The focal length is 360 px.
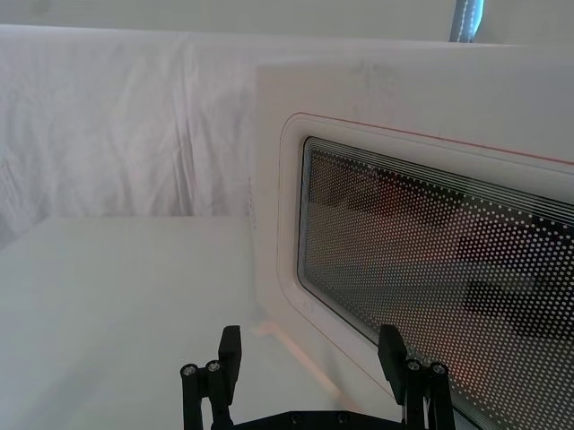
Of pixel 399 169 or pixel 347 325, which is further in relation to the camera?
pixel 347 325

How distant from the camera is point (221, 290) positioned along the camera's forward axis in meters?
0.414

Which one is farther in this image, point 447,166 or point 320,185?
point 320,185

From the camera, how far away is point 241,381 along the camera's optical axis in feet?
0.962

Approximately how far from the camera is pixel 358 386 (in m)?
0.254

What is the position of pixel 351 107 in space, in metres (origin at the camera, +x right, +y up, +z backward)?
(0.036, 0.063, -0.206)

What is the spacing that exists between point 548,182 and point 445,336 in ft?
0.330

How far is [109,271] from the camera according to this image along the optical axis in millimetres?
445

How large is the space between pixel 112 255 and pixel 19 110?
1.101 feet

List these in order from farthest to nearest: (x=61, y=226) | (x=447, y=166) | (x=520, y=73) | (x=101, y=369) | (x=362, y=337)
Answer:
(x=61, y=226)
(x=101, y=369)
(x=362, y=337)
(x=447, y=166)
(x=520, y=73)

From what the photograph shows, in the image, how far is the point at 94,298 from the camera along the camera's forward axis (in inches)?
15.45

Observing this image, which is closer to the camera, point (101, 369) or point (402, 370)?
point (402, 370)

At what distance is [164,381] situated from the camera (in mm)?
290

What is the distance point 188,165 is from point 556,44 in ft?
3.160

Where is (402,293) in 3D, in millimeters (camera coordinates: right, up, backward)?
(68, -47, -213)

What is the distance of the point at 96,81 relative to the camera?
59.2 cm

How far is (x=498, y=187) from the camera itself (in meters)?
0.154

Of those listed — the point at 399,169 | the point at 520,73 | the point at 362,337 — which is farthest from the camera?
the point at 362,337

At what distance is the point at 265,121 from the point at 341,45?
40.9 cm

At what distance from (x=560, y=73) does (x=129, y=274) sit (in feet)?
1.482

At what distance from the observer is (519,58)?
131 millimetres

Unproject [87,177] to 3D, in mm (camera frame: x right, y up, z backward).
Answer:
(-370, 70, -645)

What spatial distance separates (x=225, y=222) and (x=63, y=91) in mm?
350
